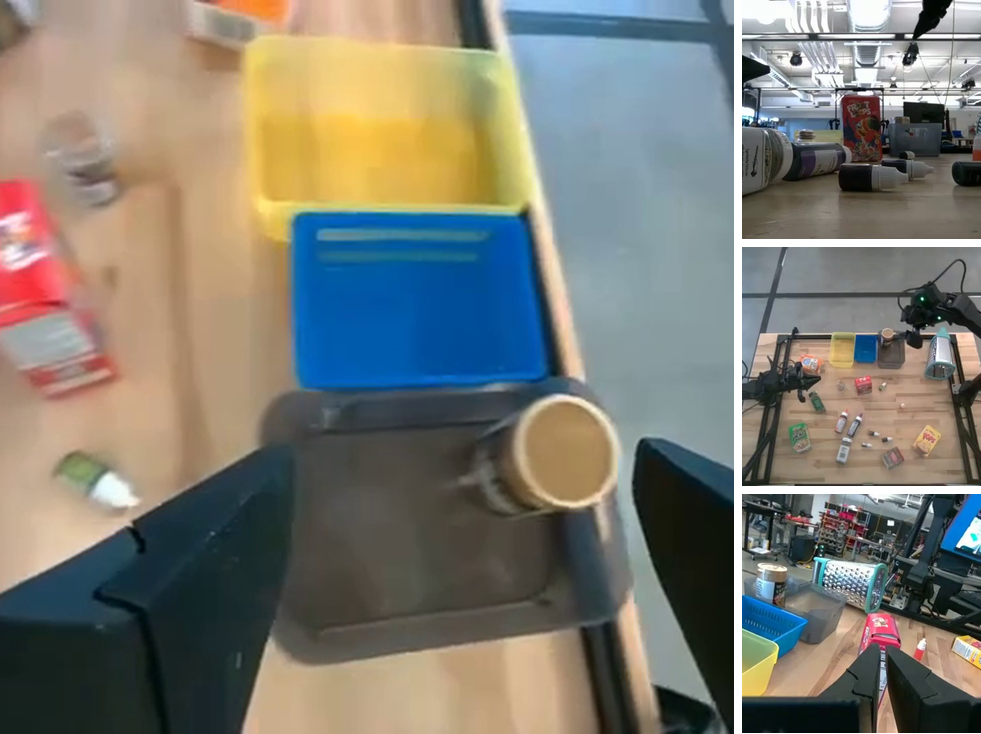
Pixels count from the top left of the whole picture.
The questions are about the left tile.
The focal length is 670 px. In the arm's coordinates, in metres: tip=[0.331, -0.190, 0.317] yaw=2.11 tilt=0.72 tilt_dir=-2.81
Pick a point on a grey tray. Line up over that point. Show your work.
Grey tray: at (380, 551)
Going straight down, the gripper lands at: (340, 565)
Gap right in the image: about 0.025 m
Gap up in the image: about 0.009 m
Image right, in the arm's axes = (cos(yaw), sin(yaw)) = (cos(2.11), sin(2.11)) = (-0.513, 0.858)
Image up, in the arm's axes = (-sin(yaw), cos(yaw)) = (-0.858, -0.513)
Move = gap right * image right + gap up * image up = 0.025 * (-0.513, 0.858) + 0.009 * (-0.858, -0.513) = (-0.021, 0.017) m
Target = tip + move = (0.331, -0.190) + (-0.021, 0.017) = (0.310, -0.173) m
Distance to move = sqrt((-0.021)^2 + 0.017^2) = 0.027 m
Lined up to begin with (within 0.02 m)? 0.027 >= 0.02, so no
